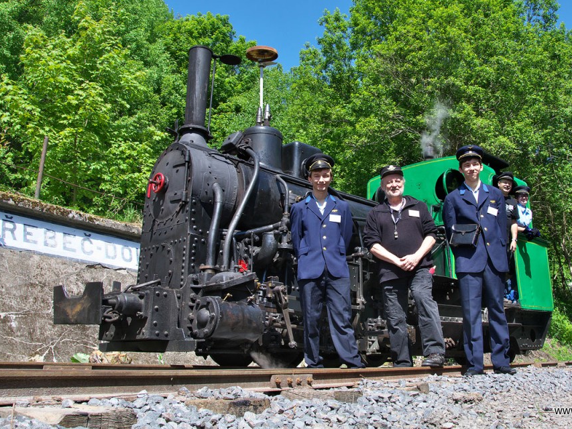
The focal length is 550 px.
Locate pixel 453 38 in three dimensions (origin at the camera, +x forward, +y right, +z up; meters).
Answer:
(15.54, 4.79, 5.03)

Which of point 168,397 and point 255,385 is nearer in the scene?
point 168,397

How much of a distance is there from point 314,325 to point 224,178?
1.70 metres

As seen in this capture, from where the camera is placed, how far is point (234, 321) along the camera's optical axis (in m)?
4.40

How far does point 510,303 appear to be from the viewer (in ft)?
23.0

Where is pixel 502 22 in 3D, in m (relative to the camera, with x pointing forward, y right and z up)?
(16.60, 6.63, 5.88)

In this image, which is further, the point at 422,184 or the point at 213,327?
the point at 422,184

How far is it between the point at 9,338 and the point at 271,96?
19.9 meters

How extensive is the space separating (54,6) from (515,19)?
49.6 feet

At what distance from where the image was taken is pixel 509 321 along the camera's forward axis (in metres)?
7.20

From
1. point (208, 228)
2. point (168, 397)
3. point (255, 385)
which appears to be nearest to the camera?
point (168, 397)

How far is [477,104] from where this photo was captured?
15.2 metres

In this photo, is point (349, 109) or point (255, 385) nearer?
point (255, 385)

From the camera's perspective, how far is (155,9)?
25.8 m

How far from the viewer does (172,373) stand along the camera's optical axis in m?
3.27

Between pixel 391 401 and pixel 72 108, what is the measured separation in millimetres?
10731

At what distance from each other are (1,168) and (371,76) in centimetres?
1042

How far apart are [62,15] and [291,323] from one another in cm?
1677

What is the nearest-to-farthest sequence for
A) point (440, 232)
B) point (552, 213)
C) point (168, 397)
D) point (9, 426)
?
1. point (9, 426)
2. point (168, 397)
3. point (440, 232)
4. point (552, 213)

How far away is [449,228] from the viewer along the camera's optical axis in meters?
5.07

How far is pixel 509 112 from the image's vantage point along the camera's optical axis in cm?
1540

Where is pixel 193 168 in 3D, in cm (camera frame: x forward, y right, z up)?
(523, -87, 43)

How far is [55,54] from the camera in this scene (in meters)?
12.1
